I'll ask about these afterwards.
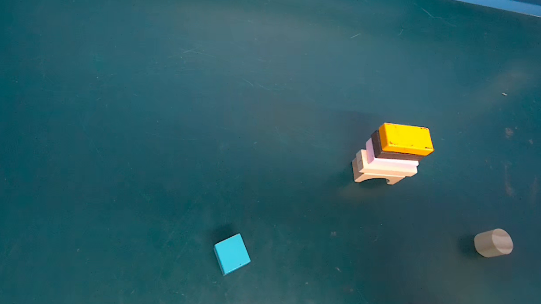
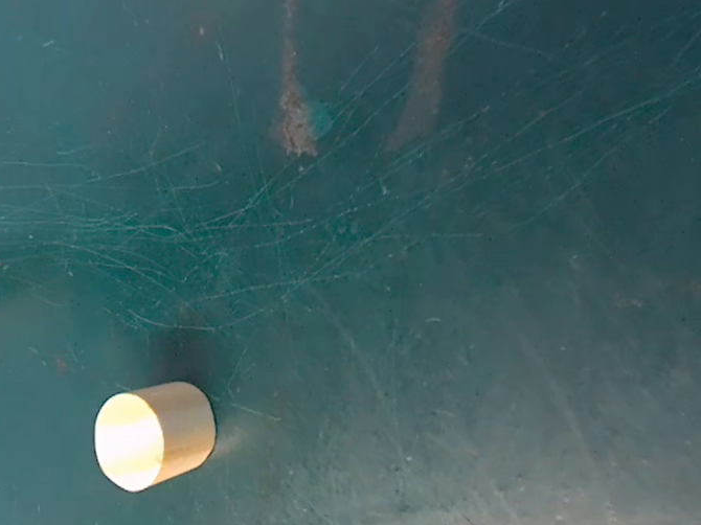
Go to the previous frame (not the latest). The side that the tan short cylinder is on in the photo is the right.
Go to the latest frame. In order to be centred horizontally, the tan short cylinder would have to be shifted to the right.
